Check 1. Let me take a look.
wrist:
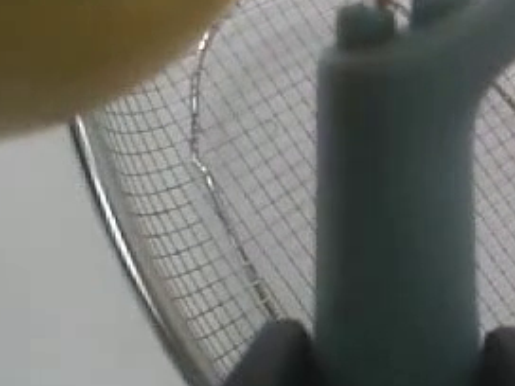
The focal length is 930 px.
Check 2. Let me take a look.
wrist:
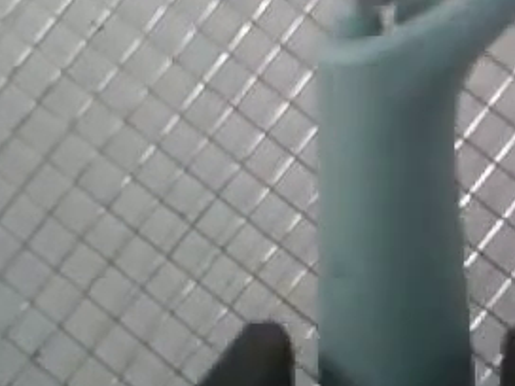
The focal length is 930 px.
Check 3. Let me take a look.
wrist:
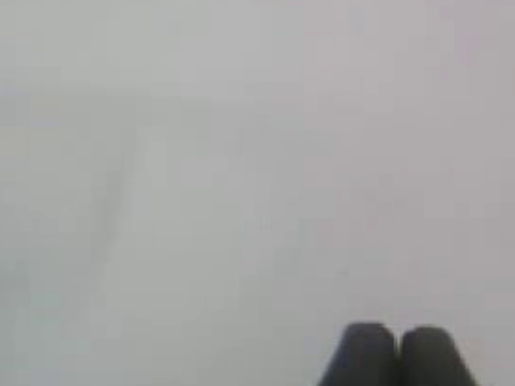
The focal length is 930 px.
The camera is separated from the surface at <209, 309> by 0.370 meters.
